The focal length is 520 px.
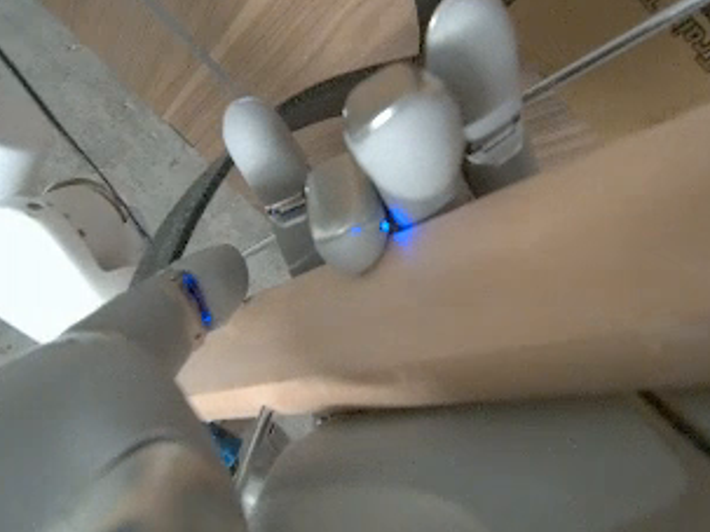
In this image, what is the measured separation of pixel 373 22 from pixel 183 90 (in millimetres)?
347

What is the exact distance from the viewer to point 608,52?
0.231 metres

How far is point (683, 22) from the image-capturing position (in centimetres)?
21.3

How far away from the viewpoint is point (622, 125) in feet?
0.878

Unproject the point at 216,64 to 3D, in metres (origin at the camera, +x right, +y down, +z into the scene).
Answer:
(-0.152, -0.205, 0.575)

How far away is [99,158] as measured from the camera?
726mm

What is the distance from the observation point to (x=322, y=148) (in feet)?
1.911

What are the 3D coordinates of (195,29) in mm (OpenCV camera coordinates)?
(-165, -227, 542)

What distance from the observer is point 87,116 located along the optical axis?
720 mm

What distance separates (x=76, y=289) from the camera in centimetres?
28.9

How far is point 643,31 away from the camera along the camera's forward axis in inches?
8.58

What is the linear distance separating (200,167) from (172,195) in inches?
2.36

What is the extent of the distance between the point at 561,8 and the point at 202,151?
0.628 m

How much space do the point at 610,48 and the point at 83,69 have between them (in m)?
0.709

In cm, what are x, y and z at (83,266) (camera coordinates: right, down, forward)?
(-14.7, 0.0, 28.7)

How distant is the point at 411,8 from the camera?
0.371 metres

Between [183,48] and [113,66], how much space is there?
8.02 inches
